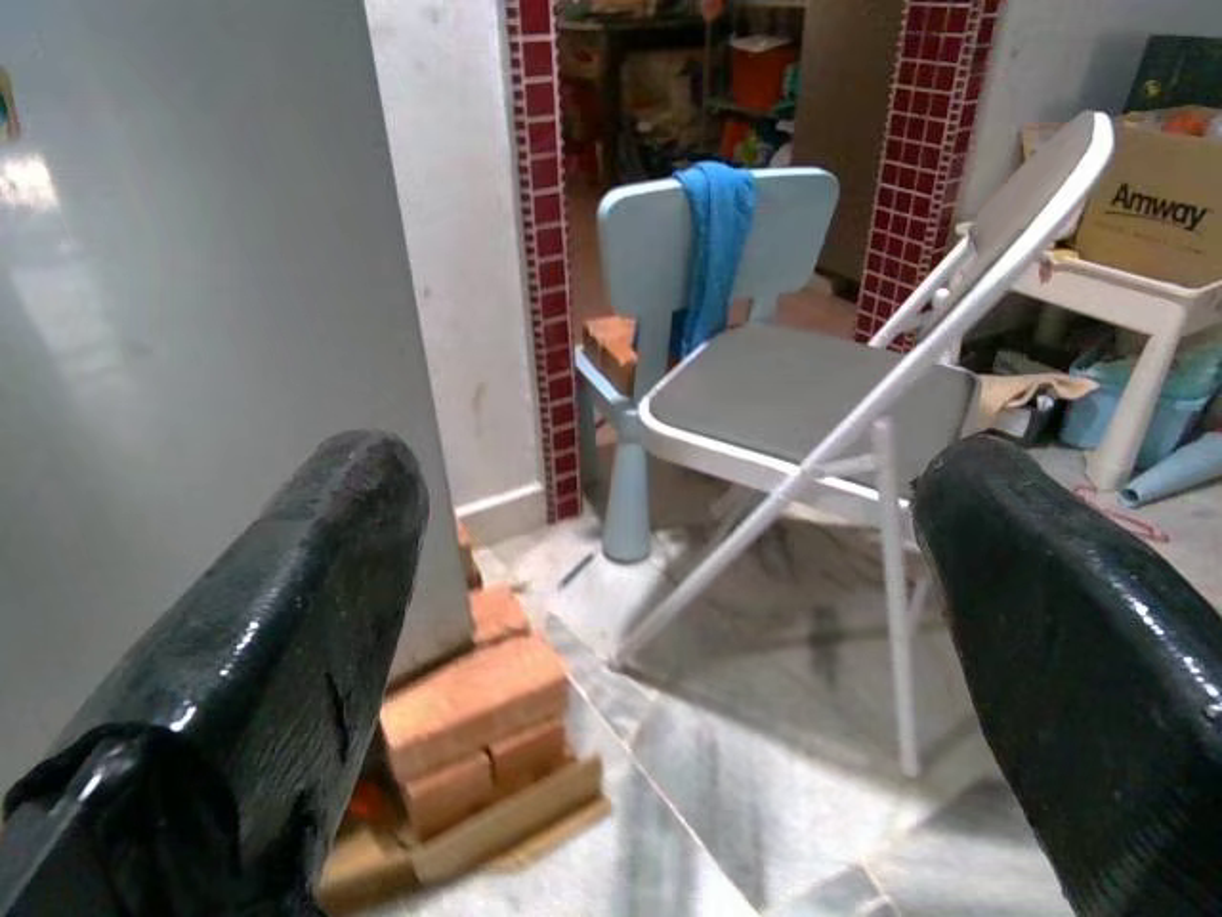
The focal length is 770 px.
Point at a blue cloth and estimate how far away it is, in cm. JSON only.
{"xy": [718, 190], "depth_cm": 102.6}
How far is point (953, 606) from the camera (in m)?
0.09
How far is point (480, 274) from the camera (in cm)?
116.8
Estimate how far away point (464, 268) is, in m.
1.15
